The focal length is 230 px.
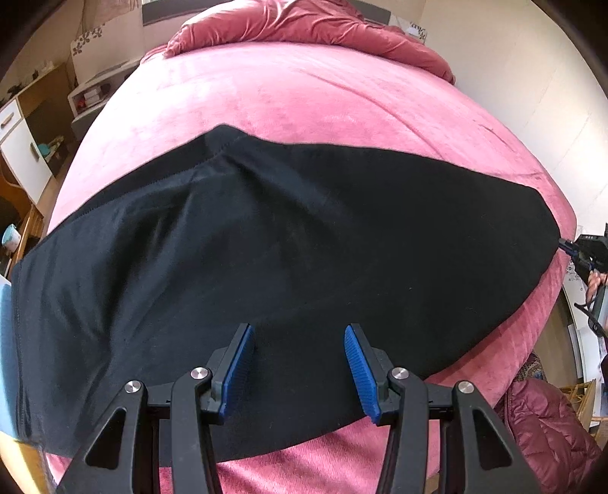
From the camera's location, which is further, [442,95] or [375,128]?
[442,95]

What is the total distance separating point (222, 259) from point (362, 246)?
0.299ft

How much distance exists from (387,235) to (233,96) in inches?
12.14

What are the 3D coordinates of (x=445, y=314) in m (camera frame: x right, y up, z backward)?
(0.105, -0.036, -0.141)

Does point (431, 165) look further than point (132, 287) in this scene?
Yes

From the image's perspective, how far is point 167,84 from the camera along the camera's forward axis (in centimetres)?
32.7

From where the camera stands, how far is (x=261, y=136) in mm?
225

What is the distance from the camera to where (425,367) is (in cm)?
12.3

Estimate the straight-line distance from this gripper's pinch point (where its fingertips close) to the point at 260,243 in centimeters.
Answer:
5.5

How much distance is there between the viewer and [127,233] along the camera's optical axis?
13.4 cm

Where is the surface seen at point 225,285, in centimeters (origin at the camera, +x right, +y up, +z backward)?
(-4.3, -1.2, -13.2)

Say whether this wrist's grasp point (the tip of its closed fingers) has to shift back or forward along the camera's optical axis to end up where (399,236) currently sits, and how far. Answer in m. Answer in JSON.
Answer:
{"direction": "forward", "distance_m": 0.030}

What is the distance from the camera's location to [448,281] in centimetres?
15.2

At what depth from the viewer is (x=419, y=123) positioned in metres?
0.312

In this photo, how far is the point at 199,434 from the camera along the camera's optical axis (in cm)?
4.7

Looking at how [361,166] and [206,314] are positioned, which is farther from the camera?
[361,166]

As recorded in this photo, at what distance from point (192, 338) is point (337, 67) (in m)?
0.658

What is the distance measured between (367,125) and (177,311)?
310mm

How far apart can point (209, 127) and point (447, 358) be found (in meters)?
0.325

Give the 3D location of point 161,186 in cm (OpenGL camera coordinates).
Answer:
(-11.1, 6.3, -16.0)

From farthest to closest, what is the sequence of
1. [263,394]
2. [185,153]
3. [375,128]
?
1. [375,128]
2. [185,153]
3. [263,394]

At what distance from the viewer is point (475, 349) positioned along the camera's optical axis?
0.142 meters

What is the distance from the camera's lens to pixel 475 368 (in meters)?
0.134

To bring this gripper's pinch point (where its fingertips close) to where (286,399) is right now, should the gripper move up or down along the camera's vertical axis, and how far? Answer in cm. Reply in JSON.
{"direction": "down", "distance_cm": 3.4}

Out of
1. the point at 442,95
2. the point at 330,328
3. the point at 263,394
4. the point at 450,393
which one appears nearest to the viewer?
the point at 450,393

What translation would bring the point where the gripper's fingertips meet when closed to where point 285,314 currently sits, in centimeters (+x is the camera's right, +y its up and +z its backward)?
(-0.7, 0.7, 0.4)

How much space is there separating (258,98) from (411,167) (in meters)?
0.240
